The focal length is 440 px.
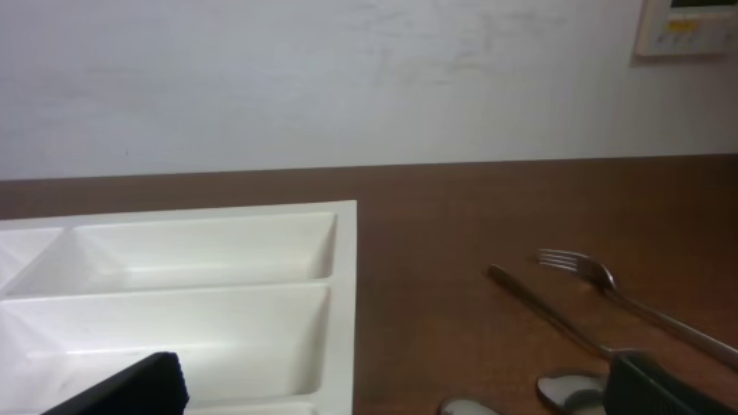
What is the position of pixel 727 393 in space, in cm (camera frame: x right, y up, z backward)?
(23.4, -12.2, -27.3)

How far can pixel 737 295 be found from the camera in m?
0.351

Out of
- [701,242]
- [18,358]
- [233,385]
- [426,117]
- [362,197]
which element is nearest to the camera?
[233,385]

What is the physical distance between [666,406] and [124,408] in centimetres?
9.2

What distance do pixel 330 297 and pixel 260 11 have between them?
39.5cm

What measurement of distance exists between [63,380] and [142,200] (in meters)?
0.287

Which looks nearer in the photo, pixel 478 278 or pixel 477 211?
pixel 478 278

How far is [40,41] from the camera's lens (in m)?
0.568

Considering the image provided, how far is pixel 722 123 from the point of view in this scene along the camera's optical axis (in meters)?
0.573

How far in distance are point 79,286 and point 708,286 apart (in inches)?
21.75

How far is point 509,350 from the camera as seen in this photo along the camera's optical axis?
1.041ft

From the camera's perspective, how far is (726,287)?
0.360m

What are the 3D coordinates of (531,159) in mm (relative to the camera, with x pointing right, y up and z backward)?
(229, 67, -611)

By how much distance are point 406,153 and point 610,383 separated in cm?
53.6

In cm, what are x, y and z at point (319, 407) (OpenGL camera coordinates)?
(-2.5, -10.0, -22.1)

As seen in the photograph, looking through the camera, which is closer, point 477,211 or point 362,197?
point 477,211

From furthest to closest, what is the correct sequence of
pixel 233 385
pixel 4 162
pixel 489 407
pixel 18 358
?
pixel 4 162
pixel 18 358
pixel 233 385
pixel 489 407

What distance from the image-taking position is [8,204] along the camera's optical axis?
572 millimetres

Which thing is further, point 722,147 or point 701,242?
point 722,147

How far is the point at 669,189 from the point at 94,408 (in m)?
0.606

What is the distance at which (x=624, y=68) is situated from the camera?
54.5 cm

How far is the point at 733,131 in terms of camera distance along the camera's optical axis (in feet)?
1.896

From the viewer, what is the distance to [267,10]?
537 mm
